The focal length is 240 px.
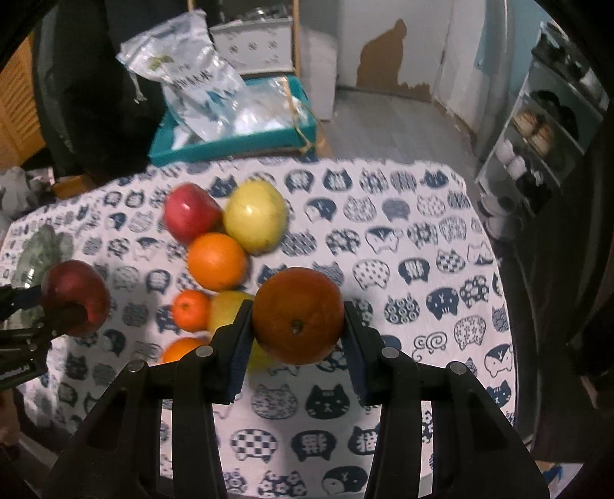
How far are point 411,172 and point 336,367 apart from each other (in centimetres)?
28.2

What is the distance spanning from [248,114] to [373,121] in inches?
35.64

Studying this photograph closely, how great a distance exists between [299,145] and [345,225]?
24.0 centimetres

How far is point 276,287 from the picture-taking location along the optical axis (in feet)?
0.326

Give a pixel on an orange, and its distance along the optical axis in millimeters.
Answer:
(298, 315), 89 millimeters

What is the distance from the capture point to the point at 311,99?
949mm

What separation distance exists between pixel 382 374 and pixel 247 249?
0.668 ft

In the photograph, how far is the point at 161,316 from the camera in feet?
0.773

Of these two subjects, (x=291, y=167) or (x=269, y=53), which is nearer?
(x=291, y=167)

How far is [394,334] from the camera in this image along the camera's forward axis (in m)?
0.219

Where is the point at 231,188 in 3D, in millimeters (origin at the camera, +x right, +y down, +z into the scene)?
(-90, -82, 311)

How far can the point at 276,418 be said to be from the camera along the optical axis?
177mm

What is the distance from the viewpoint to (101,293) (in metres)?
0.146

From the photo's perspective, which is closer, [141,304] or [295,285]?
[295,285]

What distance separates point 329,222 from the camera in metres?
0.294

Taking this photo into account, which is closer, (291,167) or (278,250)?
(278,250)

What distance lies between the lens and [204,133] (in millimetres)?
444

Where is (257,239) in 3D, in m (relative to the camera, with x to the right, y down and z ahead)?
(-0.040, -0.009, 0.240)
